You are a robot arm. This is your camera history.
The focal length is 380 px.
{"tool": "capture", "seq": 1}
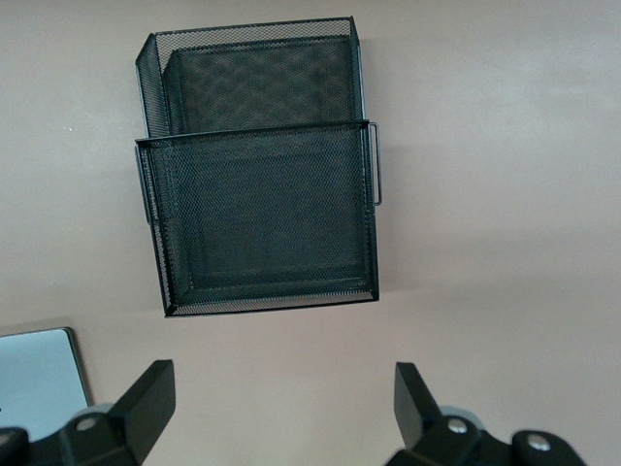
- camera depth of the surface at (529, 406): 0.625 m
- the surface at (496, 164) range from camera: 0.555 m
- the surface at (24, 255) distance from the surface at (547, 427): 0.894 m
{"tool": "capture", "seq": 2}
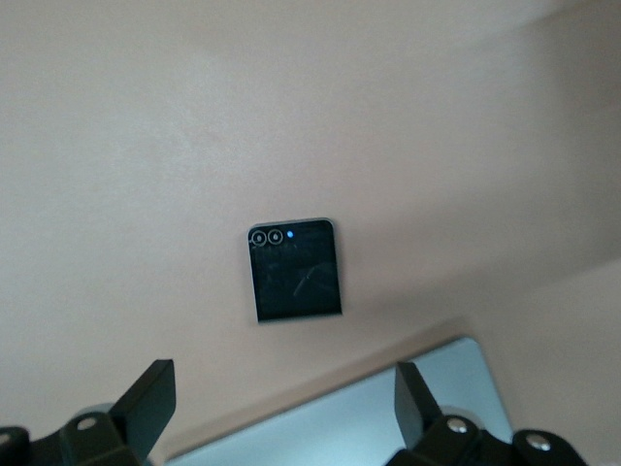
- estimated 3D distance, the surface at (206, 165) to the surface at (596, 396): 0.407 m
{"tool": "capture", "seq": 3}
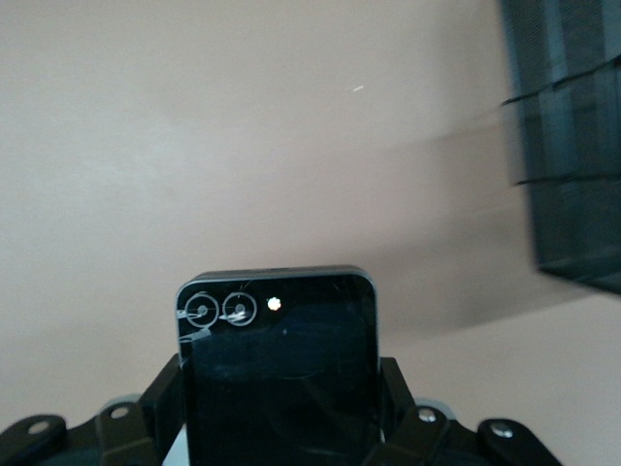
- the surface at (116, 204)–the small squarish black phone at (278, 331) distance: 0.308 m
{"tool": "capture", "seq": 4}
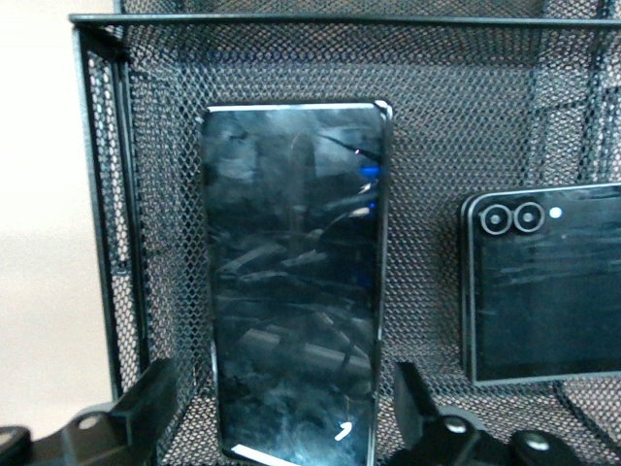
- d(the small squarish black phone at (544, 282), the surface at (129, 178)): 0.175 m
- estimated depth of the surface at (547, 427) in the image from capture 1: 0.632 m
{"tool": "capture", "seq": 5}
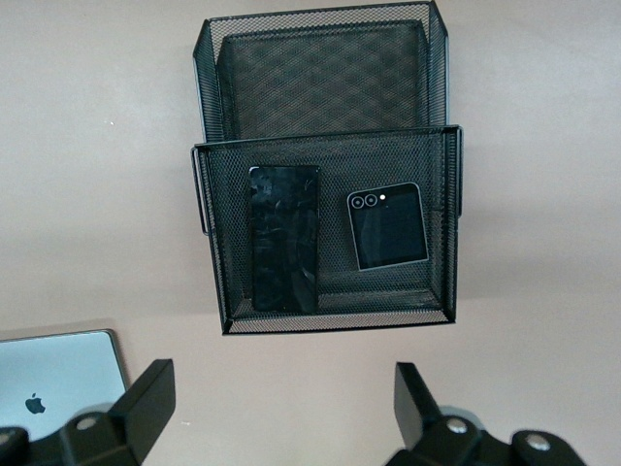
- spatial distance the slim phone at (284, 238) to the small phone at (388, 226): 0.106 m
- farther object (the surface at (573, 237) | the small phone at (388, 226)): the surface at (573, 237)
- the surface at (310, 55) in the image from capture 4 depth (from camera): 0.151 m
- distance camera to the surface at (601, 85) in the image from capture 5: 0.476 m
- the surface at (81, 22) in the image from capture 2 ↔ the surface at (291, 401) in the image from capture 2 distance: 0.364 m
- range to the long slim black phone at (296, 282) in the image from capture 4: 0.154 m
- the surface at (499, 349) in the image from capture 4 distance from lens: 0.157 m
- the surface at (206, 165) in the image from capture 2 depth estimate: 0.313 m
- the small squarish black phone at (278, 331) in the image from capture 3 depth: 0.132 m
